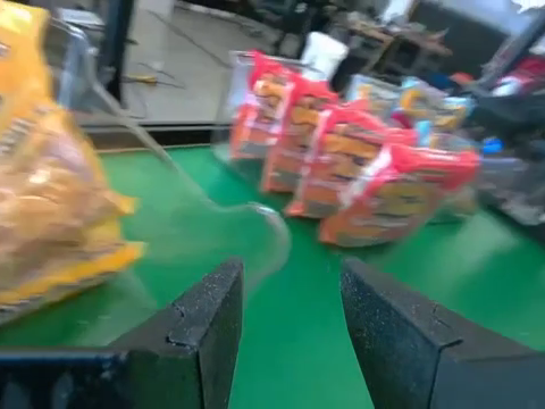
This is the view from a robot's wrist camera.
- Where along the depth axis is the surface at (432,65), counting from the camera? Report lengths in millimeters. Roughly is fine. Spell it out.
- five thousand three hundred forty millimetres
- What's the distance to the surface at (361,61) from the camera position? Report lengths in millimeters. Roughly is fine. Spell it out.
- four thousand five hundred sixty-six millimetres
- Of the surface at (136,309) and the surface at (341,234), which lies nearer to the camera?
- the surface at (136,309)
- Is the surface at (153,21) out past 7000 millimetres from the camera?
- no
